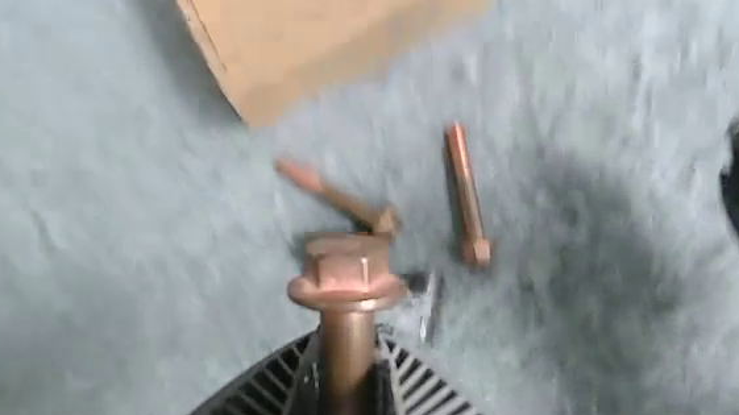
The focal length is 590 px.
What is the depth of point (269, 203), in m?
0.32
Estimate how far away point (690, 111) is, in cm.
29.0
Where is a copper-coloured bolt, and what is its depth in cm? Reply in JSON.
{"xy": [348, 282], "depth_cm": 12.5}
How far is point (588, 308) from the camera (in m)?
0.29
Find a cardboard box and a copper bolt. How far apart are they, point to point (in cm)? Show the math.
Cardboard box: pixel (290, 19), depth ≈ 31.7 cm
Copper bolt: pixel (477, 249), depth ≈ 29.0 cm
Difference in the image plane ≈ 15.5 cm
Depth difference = 31.7 - 29.0 = 2.7 cm
Straight-line distance = sqrt(difference in the image plane^2 + depth difference^2) = sqrt(15.5^2 + 2.7^2) = 15.7 cm
